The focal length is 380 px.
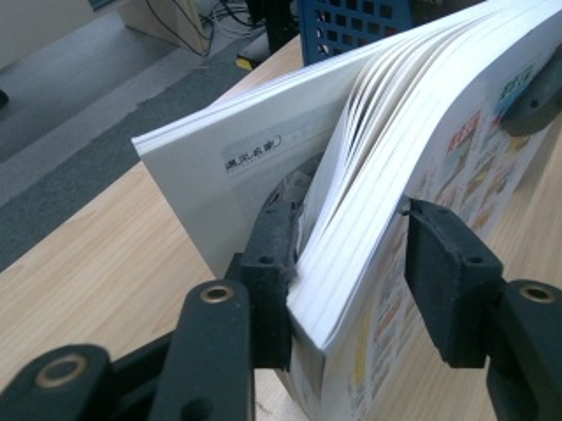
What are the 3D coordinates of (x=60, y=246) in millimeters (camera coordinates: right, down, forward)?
(-231, 38, 421)

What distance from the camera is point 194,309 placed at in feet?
0.222

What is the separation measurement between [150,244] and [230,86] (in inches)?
51.67

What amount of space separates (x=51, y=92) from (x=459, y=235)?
2.013m

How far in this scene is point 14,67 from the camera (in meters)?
1.892

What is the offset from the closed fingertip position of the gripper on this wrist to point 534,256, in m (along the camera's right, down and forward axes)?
(0.217, 0.036, 0.223)

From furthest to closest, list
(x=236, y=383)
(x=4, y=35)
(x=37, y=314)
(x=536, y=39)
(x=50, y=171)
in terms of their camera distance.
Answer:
(x=50, y=171)
(x=4, y=35)
(x=37, y=314)
(x=536, y=39)
(x=236, y=383)

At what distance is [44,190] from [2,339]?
1.154m

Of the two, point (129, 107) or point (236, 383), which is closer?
point (236, 383)

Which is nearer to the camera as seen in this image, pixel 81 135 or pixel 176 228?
pixel 176 228

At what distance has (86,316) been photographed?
366 millimetres

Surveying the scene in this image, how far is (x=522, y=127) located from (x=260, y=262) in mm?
128

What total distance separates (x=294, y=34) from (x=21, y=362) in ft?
5.223

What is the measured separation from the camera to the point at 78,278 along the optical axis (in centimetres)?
39.4

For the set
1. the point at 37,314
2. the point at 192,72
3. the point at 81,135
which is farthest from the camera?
the point at 192,72

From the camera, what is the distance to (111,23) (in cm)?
205.0

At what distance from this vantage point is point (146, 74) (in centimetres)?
172.5

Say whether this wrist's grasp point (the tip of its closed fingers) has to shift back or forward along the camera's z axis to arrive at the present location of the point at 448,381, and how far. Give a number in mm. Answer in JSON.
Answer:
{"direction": "forward", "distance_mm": 173}

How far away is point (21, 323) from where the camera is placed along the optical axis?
0.372 metres

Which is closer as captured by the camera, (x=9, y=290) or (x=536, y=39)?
(x=536, y=39)

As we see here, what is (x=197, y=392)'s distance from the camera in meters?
0.051

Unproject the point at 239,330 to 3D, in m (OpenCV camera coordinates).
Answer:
(-0.006, 0.019, 0.061)

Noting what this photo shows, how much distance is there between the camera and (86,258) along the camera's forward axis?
15.99 inches

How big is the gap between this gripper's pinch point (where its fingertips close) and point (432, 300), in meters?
0.039

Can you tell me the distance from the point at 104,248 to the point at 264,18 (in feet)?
5.141

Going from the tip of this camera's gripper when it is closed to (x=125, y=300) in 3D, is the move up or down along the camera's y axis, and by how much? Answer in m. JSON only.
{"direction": "down", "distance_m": 0.078}

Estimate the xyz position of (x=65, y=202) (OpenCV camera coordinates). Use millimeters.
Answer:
(-705, -26, 1314)
